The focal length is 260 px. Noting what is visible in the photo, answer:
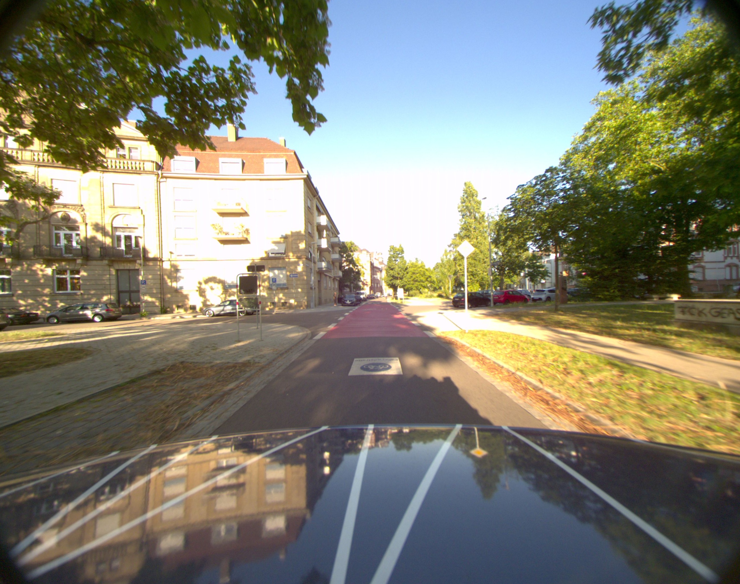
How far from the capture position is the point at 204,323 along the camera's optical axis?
675 inches

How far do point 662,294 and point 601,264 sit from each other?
387 centimetres

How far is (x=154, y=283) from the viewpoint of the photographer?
25.4m

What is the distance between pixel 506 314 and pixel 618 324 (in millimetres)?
5663

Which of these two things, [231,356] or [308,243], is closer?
[231,356]

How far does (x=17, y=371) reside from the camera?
5.53m

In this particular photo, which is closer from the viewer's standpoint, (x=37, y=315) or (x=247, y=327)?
(x=247, y=327)

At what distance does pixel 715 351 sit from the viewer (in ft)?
17.1

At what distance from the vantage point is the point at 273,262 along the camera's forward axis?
1067 inches

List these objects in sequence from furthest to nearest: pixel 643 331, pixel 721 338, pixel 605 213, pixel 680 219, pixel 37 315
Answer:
pixel 37 315
pixel 680 219
pixel 605 213
pixel 643 331
pixel 721 338

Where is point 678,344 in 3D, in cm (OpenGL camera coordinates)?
(691, -112, -585)

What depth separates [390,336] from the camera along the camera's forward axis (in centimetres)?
926

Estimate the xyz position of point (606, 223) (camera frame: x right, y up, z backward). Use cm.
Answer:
(995, 301, -1101)

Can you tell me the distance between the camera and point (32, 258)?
2293 centimetres

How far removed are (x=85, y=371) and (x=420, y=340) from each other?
330 inches

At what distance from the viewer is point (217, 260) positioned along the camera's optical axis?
87.2 feet

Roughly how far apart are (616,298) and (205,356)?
973 inches

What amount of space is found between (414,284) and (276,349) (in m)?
70.6

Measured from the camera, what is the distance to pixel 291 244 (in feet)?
89.3

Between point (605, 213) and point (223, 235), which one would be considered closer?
point (605, 213)

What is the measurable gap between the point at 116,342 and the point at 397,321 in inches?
459

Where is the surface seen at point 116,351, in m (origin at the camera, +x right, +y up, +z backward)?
(-7.53, -1.68, -7.68)

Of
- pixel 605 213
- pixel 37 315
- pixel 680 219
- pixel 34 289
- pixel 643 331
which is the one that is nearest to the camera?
pixel 643 331
